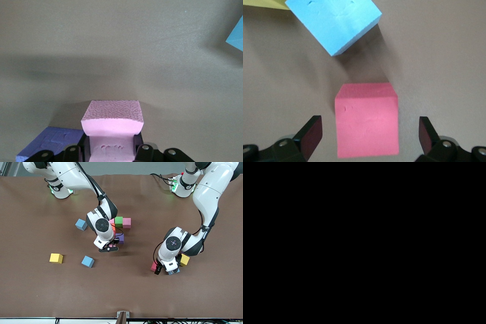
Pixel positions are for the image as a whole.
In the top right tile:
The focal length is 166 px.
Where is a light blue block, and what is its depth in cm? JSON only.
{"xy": [333, 6], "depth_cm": 14.4}
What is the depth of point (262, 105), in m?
0.203
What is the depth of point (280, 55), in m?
0.200
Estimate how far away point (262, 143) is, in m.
0.208
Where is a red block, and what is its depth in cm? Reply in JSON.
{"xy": [366, 120], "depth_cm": 15.6}
